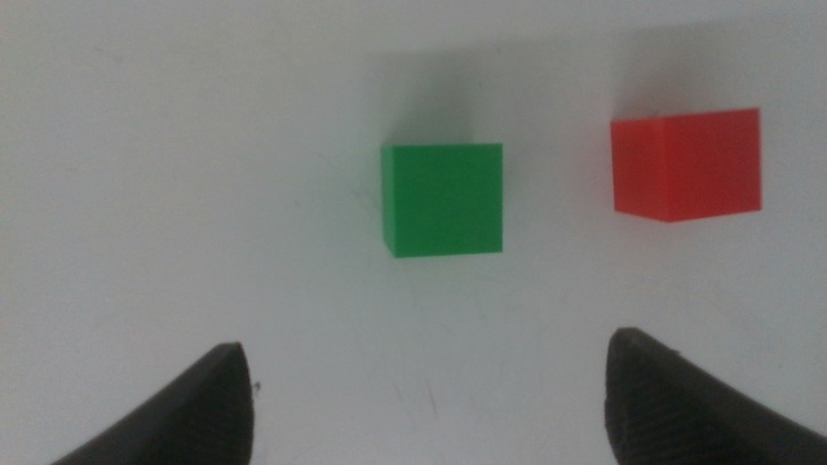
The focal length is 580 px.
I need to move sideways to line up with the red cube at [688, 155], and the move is 5 inches right.
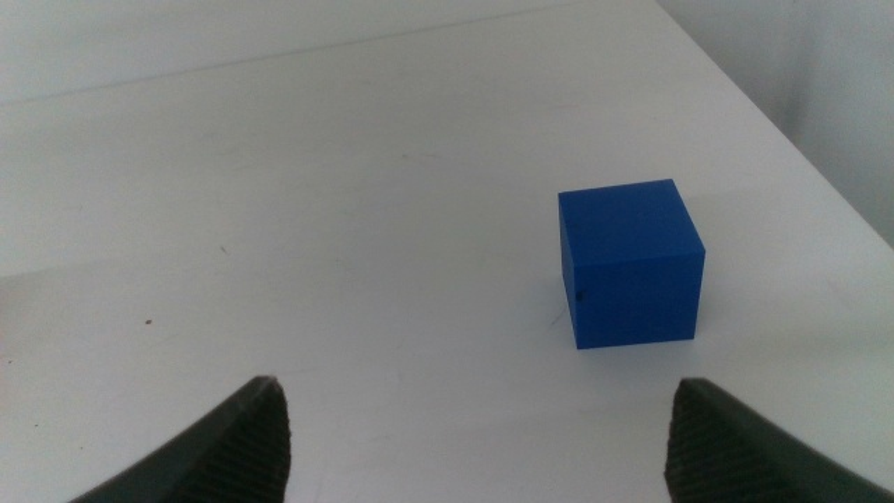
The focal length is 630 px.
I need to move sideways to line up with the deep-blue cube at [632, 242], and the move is 3 inches right.
